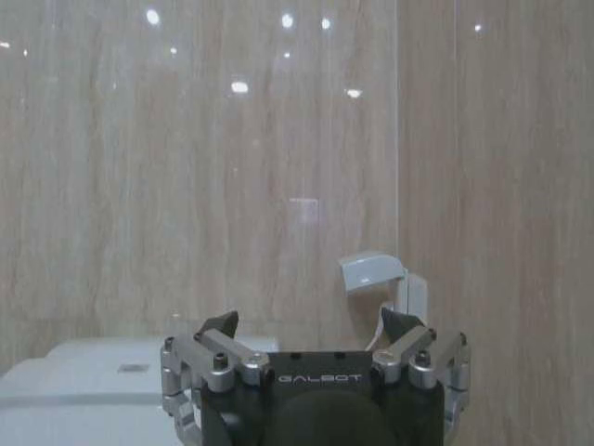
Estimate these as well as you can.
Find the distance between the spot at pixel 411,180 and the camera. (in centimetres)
about 57 cm
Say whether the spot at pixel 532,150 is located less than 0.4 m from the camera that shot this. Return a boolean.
true
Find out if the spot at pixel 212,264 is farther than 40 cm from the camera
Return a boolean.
true
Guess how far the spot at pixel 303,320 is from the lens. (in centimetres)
about 69 cm
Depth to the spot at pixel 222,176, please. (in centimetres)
about 70 cm
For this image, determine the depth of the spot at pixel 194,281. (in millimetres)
about 684 mm
